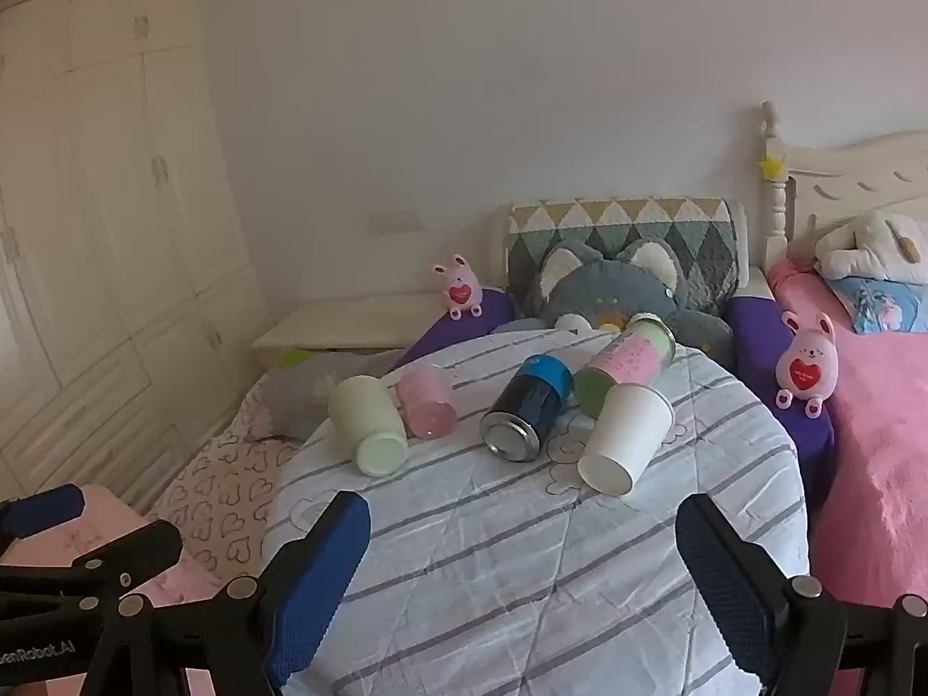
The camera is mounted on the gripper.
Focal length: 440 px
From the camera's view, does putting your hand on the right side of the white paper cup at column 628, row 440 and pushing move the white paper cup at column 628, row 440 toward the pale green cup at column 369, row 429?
yes

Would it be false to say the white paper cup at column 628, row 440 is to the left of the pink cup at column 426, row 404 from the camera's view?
yes

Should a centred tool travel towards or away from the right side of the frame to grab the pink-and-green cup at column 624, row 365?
towards

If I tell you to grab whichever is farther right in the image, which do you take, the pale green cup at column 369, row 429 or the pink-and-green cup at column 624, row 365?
the pink-and-green cup

